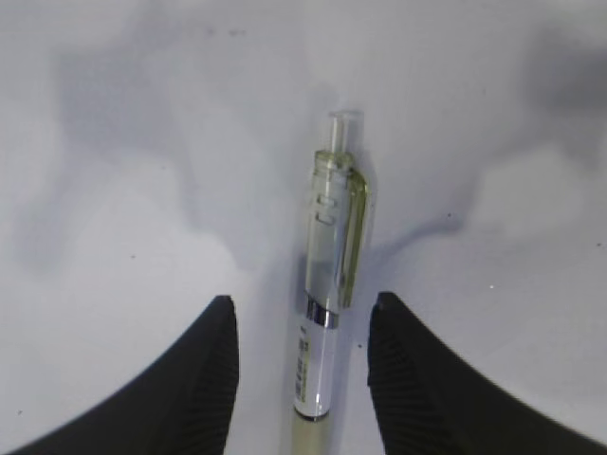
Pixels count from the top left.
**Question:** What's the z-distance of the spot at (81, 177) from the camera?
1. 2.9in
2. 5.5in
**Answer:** 2

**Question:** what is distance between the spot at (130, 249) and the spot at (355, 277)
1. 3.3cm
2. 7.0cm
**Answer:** 2

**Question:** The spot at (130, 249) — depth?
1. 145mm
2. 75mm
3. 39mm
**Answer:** 1

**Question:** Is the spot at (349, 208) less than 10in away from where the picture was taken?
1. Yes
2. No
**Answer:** 1

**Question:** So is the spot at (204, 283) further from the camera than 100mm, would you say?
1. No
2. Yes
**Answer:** 2

